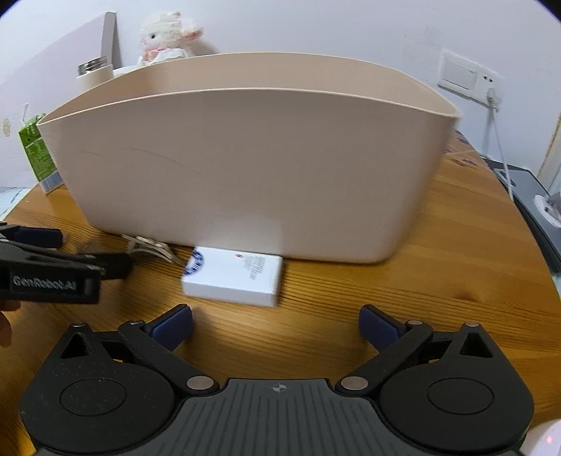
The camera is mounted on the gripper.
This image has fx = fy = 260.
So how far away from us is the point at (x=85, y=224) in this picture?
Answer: I'd estimate 20.8 cm.
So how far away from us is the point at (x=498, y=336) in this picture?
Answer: I'd estimate 13.7 cm.
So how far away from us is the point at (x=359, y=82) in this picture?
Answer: I'd estimate 23.5 cm.
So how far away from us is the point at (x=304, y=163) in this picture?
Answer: I'd estimate 11.5 cm.
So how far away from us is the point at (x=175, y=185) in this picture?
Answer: I'd estimate 13.3 cm.
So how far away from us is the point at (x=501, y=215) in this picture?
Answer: I'd estimate 23.9 cm.
